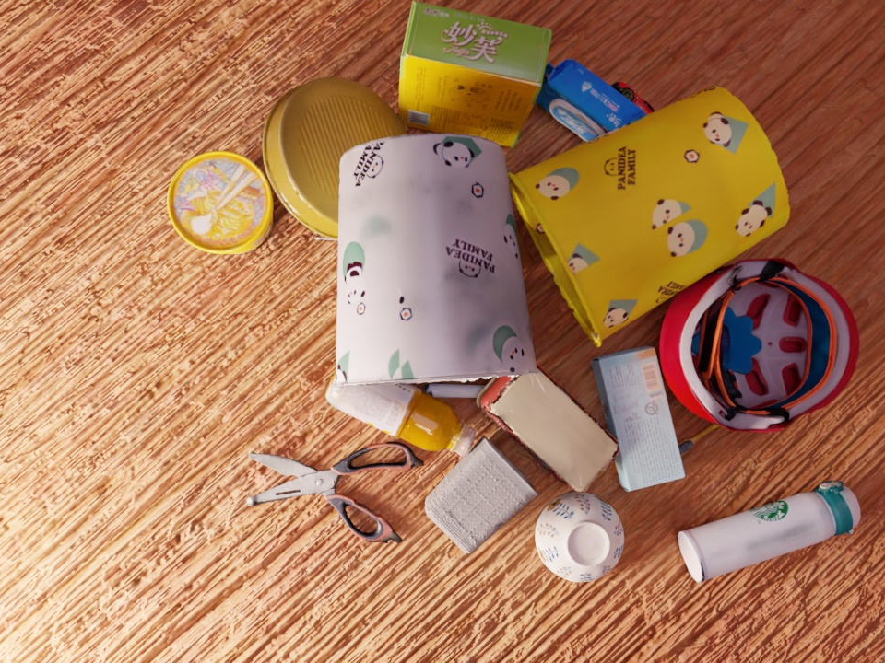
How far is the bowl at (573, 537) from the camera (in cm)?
106.1
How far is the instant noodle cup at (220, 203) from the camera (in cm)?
102.1
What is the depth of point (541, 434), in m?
0.998
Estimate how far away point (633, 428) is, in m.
1.051
